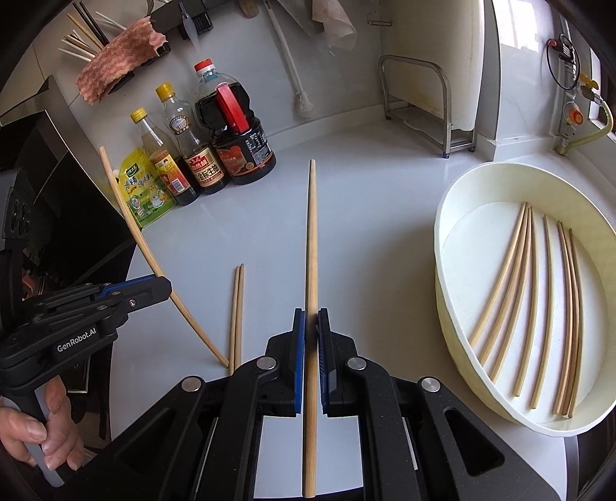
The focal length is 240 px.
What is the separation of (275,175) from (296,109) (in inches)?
6.50

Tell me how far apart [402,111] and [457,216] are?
14.46 inches

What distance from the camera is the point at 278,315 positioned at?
255 millimetres

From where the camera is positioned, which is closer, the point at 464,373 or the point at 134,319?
the point at 464,373

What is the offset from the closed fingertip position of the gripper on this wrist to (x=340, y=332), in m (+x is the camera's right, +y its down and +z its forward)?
(0.030, 0.033, 0.096)

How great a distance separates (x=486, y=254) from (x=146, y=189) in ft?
2.11

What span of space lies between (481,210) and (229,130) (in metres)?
0.41

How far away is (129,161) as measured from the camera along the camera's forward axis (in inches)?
15.80

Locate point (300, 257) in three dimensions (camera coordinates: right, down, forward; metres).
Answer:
(-0.012, -0.007, 0.295)

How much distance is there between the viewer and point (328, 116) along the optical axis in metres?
0.46

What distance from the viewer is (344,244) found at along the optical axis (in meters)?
0.29

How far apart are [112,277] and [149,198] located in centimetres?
21.1

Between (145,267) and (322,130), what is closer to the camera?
(145,267)

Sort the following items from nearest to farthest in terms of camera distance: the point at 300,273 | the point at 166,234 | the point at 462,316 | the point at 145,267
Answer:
the point at 462,316
the point at 300,273
the point at 145,267
the point at 166,234

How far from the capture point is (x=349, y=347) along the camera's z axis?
0.09m

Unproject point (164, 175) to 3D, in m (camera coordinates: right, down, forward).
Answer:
(-0.299, -0.178, 0.398)

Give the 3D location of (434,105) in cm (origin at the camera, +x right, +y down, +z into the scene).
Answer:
(21.2, -26.7, 29.6)

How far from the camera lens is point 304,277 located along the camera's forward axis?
27.9 centimetres

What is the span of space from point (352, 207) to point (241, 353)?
0.24m

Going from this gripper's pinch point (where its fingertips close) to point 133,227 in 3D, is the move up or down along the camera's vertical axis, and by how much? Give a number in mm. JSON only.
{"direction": "up", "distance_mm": 61}

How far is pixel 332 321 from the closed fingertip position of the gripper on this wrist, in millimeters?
111

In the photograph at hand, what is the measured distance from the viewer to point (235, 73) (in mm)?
343

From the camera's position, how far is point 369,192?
33.2 cm

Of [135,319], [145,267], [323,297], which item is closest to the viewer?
[323,297]

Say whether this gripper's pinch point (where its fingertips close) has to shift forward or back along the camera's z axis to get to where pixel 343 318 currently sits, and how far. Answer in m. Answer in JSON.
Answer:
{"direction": "forward", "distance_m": 0.104}

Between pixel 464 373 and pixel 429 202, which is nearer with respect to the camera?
pixel 464 373

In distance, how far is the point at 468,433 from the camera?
0.143ft
